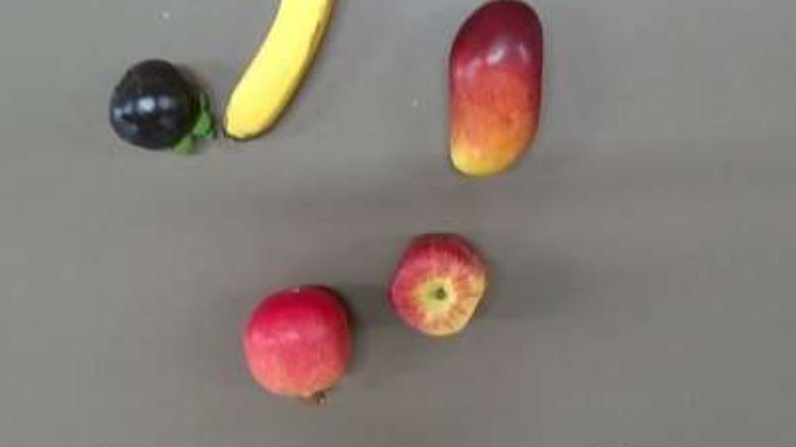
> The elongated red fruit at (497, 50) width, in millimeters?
61
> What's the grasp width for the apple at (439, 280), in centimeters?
6.1
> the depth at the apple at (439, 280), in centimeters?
53.4
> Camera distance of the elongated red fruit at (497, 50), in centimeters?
50.1
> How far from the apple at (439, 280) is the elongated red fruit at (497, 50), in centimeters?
16.0
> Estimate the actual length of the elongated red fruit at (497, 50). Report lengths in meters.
0.115
